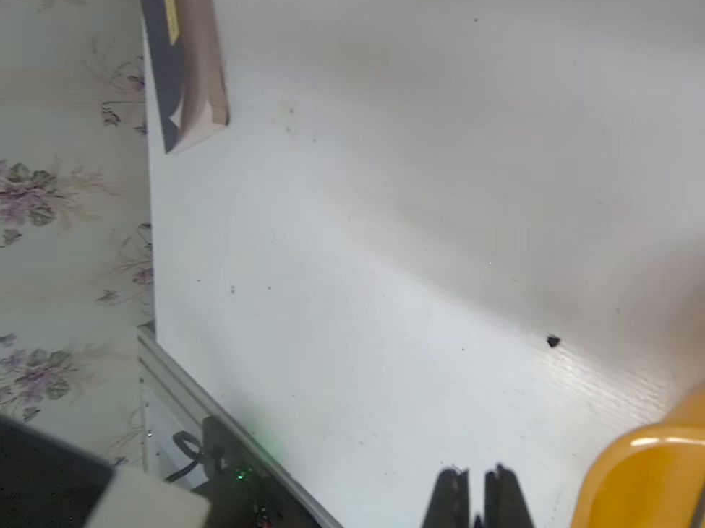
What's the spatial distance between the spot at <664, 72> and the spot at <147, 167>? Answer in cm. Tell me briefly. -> ~64.2 centimetres
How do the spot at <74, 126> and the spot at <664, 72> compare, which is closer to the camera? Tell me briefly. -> The spot at <664, 72> is closest.
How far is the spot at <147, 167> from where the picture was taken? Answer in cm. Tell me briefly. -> 69.0 centimetres from the camera.
